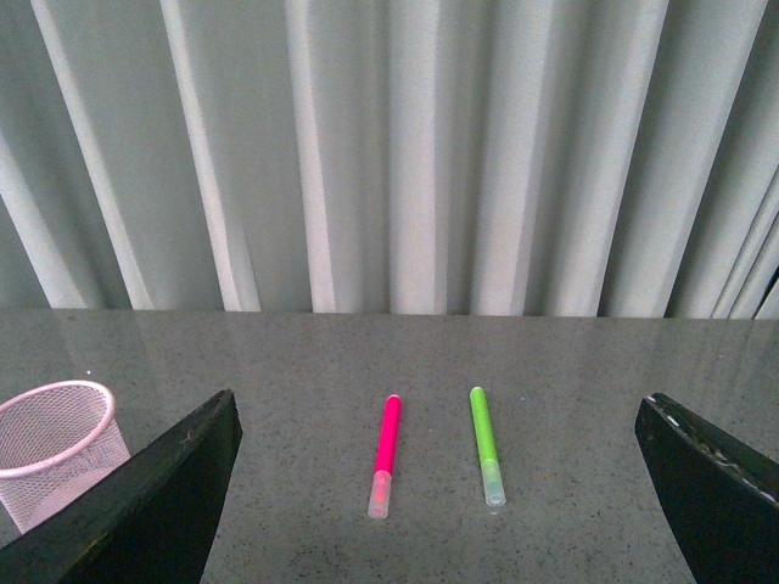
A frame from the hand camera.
The gap between the jaw tips and the pink pen located at (x=384, y=453) is about 34.2 centimeters.
